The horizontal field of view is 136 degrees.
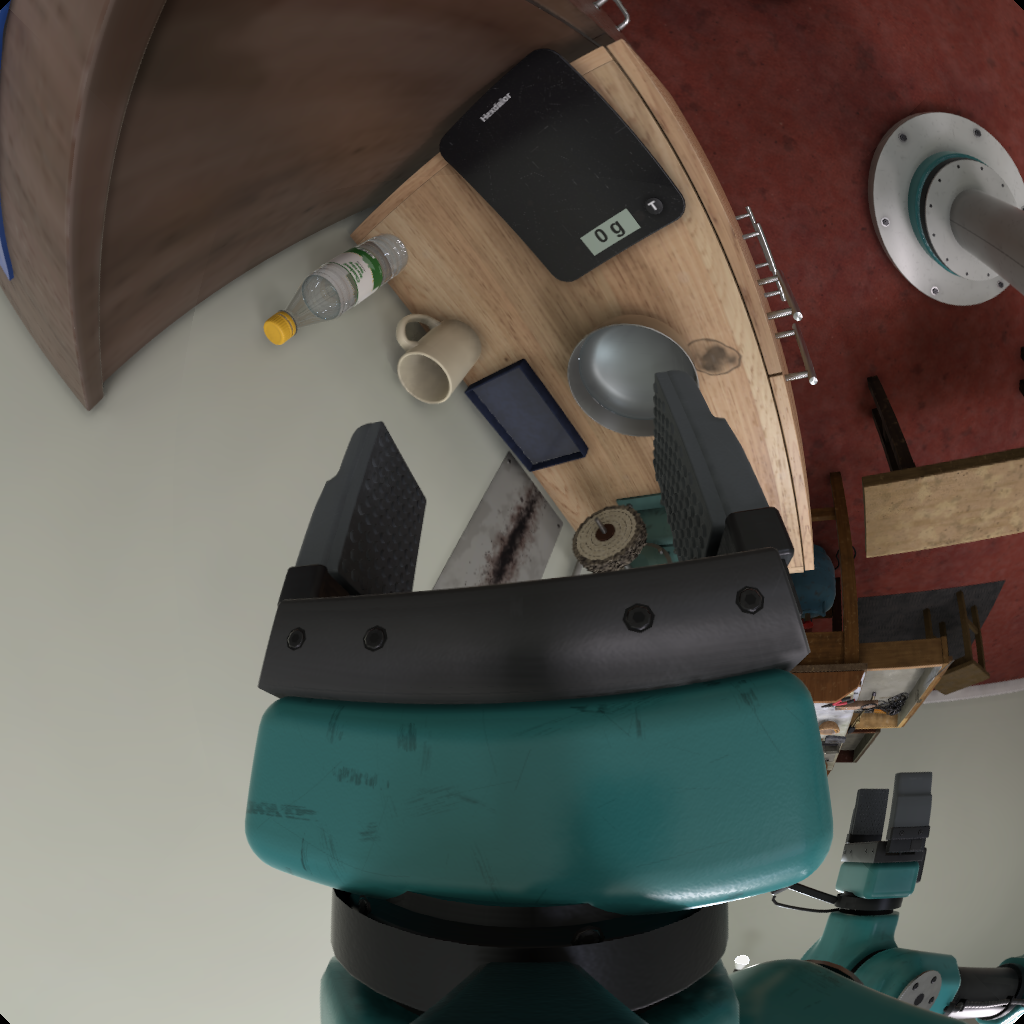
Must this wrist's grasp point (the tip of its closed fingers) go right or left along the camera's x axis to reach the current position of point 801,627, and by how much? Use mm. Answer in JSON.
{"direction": "right", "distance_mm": 39}

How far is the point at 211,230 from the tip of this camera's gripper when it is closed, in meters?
0.309

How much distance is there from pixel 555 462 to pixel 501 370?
0.168m

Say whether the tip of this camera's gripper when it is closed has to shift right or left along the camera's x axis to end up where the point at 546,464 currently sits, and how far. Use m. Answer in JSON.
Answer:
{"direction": "right", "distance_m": 0.050}

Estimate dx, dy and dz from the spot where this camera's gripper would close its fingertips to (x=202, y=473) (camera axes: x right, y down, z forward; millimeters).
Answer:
(-298, -15, 206)

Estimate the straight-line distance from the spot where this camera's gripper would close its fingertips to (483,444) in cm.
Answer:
52.0

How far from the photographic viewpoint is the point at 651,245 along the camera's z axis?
14.60 inches

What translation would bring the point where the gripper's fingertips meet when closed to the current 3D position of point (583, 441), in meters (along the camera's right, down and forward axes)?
(0.101, -0.082, 0.492)

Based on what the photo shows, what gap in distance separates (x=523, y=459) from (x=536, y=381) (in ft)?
0.507

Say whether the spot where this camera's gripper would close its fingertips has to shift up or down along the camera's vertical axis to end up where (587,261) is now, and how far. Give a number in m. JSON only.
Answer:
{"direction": "up", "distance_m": 0.242}

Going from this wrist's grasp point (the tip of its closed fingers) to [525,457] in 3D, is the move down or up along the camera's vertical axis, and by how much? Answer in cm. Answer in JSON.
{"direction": "up", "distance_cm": 6.6}

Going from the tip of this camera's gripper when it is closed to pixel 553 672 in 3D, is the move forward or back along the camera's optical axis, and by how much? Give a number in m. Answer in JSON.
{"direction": "back", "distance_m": 0.071}

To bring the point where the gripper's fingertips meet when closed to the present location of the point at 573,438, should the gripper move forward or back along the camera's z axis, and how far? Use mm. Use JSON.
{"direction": "forward", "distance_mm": 473}

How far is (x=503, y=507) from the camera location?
2.156 ft

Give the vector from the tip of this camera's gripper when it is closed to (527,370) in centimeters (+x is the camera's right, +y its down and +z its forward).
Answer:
(1.6, -16.5, 41.9)

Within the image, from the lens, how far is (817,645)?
0.970 meters

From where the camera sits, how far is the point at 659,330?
1.283ft

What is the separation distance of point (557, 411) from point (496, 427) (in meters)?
0.108

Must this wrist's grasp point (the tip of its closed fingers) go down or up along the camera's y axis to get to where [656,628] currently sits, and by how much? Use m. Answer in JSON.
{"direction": "down", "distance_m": 0.038}

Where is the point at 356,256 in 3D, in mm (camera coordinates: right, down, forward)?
(-177, -291, 410)
